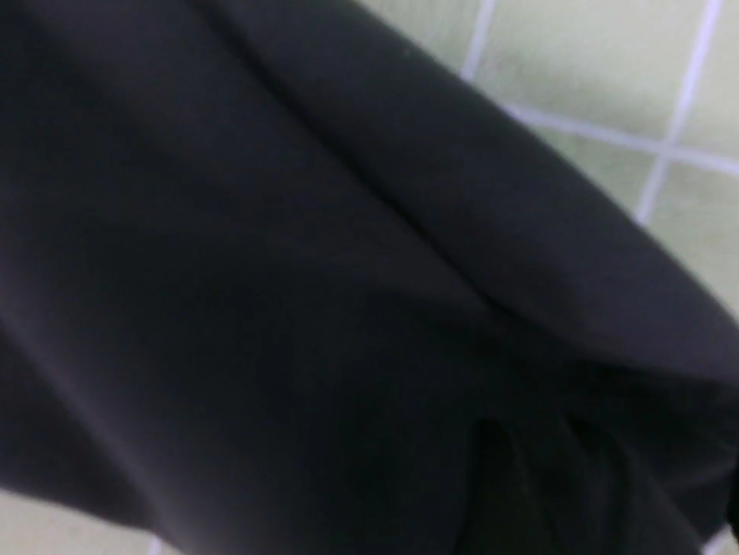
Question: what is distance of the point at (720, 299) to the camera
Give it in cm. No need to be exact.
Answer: Maybe 17 cm.

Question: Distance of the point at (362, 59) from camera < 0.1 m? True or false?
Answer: false

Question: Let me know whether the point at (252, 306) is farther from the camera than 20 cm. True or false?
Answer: false

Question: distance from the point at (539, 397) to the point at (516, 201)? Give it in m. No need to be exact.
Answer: The distance is about 0.05 m.

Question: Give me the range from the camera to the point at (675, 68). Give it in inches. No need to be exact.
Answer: The camera is 6 in from the point at (675, 68).

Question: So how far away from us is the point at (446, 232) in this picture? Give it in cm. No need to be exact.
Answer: Close to 16 cm.

